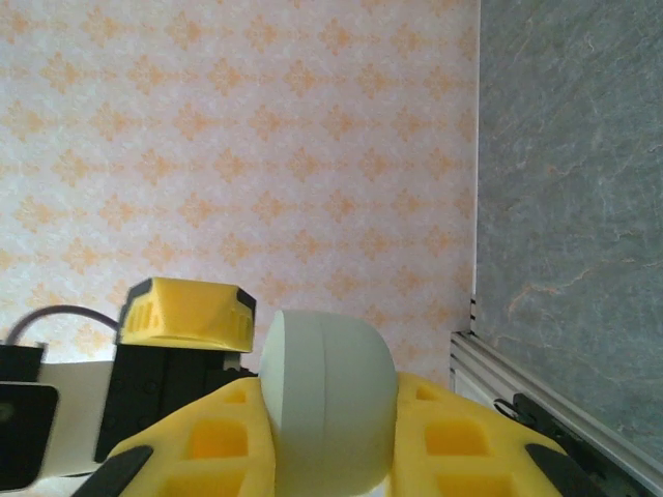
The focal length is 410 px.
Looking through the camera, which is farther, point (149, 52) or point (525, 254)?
point (149, 52)

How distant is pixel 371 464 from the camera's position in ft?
0.204

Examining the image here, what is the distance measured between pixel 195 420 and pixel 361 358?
3.2cm

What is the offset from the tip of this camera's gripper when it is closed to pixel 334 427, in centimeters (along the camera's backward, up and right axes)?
(2.1, 0.2, -0.1)

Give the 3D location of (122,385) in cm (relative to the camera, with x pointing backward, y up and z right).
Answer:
(-18.8, -6.6, -10.0)

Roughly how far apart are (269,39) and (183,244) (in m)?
0.371

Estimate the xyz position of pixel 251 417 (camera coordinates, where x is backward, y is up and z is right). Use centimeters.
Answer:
(-7.1, -3.1, -1.5)

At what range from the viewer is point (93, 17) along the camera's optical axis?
0.616m

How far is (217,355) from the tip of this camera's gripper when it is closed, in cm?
12.7

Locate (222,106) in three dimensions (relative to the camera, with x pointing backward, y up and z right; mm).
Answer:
(-666, 230, -187)

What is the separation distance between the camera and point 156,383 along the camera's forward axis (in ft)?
0.628

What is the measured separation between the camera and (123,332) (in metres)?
0.180

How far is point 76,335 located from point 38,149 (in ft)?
1.007

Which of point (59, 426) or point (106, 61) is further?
point (106, 61)

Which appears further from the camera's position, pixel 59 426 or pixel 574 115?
pixel 574 115

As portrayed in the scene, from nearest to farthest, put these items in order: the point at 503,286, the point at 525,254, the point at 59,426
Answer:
the point at 59,426 → the point at 525,254 → the point at 503,286

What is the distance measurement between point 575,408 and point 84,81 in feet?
2.705

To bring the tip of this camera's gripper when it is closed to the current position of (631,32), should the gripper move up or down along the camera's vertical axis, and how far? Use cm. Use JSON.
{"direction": "up", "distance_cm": 23.5}

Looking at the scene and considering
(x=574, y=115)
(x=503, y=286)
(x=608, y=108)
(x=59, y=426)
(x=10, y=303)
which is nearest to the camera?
(x=59, y=426)

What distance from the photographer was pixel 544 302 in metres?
0.519

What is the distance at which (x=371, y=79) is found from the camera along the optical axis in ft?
2.306

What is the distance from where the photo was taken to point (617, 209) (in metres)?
0.402

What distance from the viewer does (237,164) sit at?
68.2 centimetres

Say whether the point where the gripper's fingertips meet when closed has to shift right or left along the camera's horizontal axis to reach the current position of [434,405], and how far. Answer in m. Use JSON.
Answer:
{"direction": "right", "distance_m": 0.018}

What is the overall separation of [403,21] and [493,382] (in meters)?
0.628

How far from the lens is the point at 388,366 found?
0.084 meters

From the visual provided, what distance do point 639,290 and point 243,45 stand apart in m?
0.639
